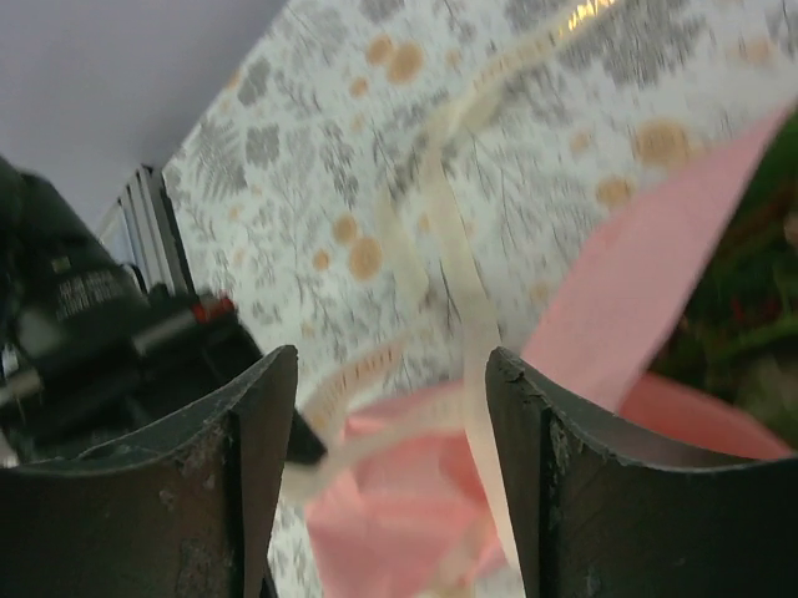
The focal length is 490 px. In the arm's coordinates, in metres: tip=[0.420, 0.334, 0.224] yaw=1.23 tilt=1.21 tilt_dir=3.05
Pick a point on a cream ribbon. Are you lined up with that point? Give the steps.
Cream ribbon: at (461, 410)
Spot straight below the gripper: (567, 391)
Error right in the image ≈ -0.049 m
Error up in the image ≈ -0.011 m
Image right, in the arm's axes = (cos(yaw), sin(yaw)) = (cos(1.23), sin(1.23)) = (0.334, 0.942)
Image up, in the arm's axes = (-sin(yaw), cos(yaw)) = (-0.942, 0.334)
Move = error right × image right + error up × image up = -0.049 × (0.334, 0.942) + (-0.011) × (-0.942, 0.334) = (-0.006, -0.050) m
Target = tip + move = (0.420, 0.334) + (-0.006, -0.050) = (0.414, 0.284) m
Length of the move = √((-0.006)² + (-0.050)²) = 0.050 m
Lined up (within 0.02 m)? 0.050 ≥ 0.02, so no
